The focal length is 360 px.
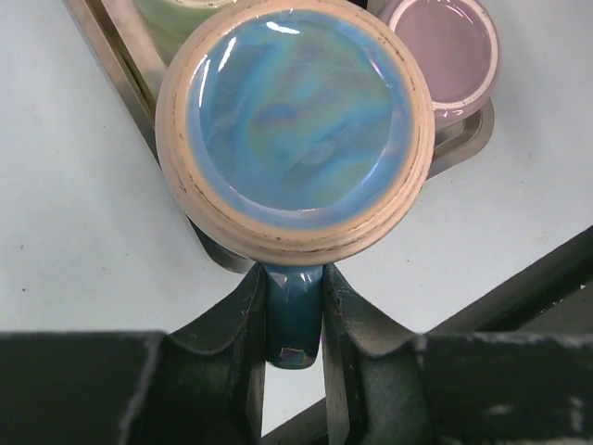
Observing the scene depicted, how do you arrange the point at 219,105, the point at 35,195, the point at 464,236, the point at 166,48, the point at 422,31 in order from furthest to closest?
the point at 464,236
the point at 35,195
the point at 166,48
the point at 422,31
the point at 219,105

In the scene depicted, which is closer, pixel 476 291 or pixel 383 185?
pixel 383 185

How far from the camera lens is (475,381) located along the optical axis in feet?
0.101

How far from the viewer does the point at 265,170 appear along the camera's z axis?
0.341 feet

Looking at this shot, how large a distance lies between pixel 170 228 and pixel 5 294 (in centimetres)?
12.0

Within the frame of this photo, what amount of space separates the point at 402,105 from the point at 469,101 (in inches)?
5.05

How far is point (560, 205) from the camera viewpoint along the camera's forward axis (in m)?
0.319

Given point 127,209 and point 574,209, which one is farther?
point 574,209

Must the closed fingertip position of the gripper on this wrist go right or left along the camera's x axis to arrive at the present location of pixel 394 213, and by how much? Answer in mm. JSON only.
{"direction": "right", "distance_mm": 30}

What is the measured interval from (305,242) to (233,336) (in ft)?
0.121

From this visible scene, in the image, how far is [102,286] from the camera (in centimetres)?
26.0

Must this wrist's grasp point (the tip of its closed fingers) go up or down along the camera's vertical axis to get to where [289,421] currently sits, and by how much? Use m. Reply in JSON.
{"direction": "down", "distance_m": 0.138}

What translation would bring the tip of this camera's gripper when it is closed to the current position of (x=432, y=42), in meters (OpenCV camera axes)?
(0.078, -0.123, 0.057)

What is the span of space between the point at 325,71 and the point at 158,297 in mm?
220

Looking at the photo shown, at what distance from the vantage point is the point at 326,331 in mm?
110

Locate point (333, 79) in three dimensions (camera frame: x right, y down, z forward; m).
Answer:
(0.010, -0.042, 0.105)

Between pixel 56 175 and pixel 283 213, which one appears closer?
pixel 283 213

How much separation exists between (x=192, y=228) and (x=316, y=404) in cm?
17.1

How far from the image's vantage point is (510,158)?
31.0cm

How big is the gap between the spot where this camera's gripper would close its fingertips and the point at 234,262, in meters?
0.127

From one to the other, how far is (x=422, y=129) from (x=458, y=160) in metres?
0.210

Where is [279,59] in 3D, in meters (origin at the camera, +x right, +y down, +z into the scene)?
(-0.006, -0.048, 0.104)

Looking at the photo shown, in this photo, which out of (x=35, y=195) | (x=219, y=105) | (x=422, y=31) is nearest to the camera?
(x=219, y=105)

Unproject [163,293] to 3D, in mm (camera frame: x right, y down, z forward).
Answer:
(-101, 50, 267)

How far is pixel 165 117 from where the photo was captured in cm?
10.2

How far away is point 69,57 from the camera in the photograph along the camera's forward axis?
0.253 meters

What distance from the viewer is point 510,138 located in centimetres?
31.0
